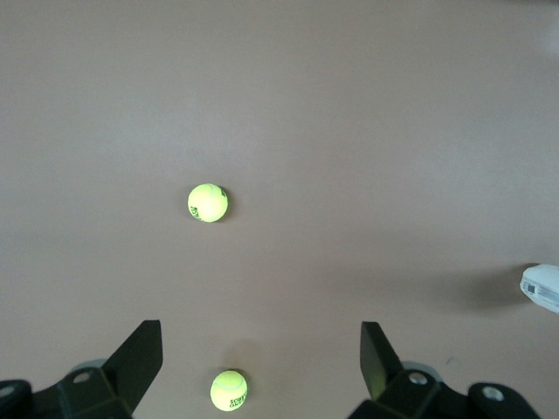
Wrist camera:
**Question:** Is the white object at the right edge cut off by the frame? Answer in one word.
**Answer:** Yes

**Question:** Looking at this photo, what's the depth of pixel (231, 234)?
**Answer:** 25.1 in.

**Question:** I need to know if pixel (127, 252) is closer than 41 in to the camera. True or false?
**Answer:** True.

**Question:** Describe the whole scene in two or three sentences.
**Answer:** Two yellow-green tennis balls rest on a plain, greyish surface. Two black gripper fingers reach in from the bottom of the photo, and part of a white object shows at the right edge.

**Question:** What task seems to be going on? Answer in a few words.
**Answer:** Possibly picking up tennis balls

**Question:** Does pixel (196, 337) fall at a range of less than 20 in from the camera? True or false?
**Answer:** False.

**Question:** what depth is the can @ (541, 289) at
**Answer:** 22.1 in.

